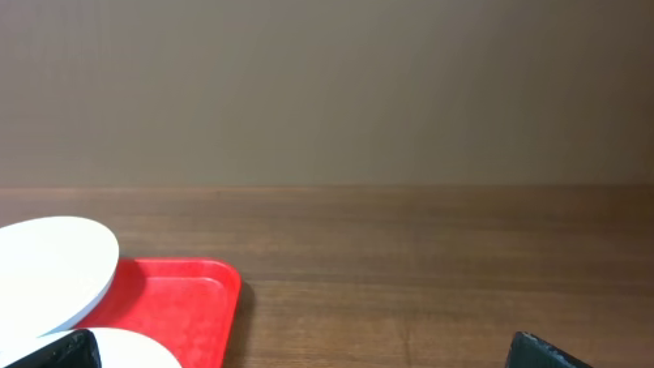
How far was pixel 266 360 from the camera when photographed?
32.3 cm

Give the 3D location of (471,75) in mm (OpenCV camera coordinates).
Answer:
(186, -140, 561)

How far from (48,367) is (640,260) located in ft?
1.759

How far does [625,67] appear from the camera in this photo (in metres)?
0.557

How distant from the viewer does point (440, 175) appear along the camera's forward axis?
2.039 ft

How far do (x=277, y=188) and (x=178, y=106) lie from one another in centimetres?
18.0

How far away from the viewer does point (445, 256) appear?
458mm

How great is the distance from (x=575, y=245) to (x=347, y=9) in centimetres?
37.8

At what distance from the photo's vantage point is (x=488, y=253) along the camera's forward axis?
0.463 meters

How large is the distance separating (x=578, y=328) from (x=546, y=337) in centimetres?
3.4

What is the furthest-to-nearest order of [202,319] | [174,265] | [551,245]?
[551,245] → [174,265] → [202,319]

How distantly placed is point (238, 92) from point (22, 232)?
303 millimetres

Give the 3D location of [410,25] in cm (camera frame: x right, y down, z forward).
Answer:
(10.2, -19.6, 53.4)

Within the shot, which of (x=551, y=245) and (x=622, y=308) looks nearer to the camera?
(x=622, y=308)

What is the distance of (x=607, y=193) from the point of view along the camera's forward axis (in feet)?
1.970

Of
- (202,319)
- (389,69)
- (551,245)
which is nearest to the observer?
(202,319)

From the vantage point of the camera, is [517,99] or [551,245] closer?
[551,245]

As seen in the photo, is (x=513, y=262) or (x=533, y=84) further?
(x=533, y=84)

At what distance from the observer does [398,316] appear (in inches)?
14.61

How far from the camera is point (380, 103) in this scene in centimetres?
57.6

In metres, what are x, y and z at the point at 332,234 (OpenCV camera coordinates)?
(0.005, 0.059, 0.499)

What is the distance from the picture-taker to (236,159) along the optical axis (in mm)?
611

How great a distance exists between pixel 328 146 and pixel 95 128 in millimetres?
334
